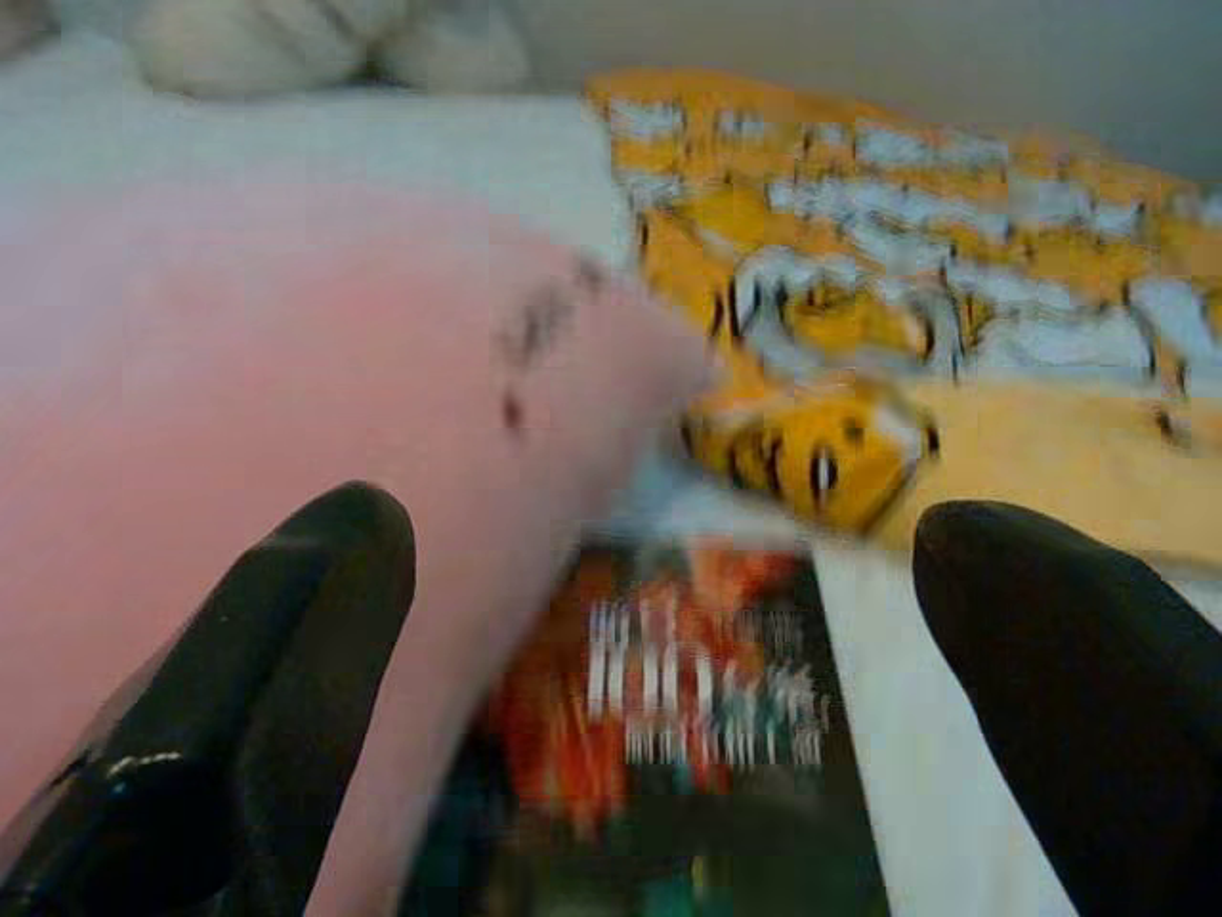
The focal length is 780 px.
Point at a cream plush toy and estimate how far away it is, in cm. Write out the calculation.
Location: (222, 48)
Endpoints: (134, 48), (524, 48)
Apparent size = 524 - 134 = 390 px
True size: about 45.4 cm
Distance from the camera = focal length * true size / apparent size = 780 * 45.4 / 390 = 90.8 cm
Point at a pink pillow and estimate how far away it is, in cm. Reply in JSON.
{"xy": [231, 352], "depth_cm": 19.1}
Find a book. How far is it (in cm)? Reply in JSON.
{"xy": [655, 765], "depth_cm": 23.3}
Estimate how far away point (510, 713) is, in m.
0.245
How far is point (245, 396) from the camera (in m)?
0.180
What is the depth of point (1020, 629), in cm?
8.2
